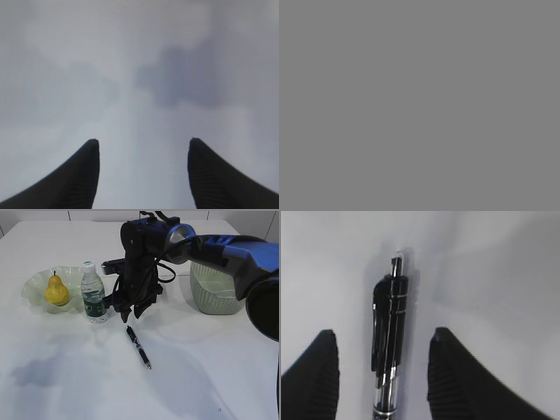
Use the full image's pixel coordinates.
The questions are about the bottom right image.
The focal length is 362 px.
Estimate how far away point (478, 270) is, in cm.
17.3
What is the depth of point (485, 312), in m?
0.176
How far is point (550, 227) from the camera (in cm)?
16.8
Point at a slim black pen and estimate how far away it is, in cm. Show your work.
Location: (390, 358)
Endpoints: (371, 353), (402, 355)
Span in pixels = sqrt((402 - 371)^2 + (355 - 353)^2) = 31 px
Real span ≈ 1.5 cm
Depth = focal length * real span / span in pixels = 362 * 1.5 / 31 = 17.5 cm
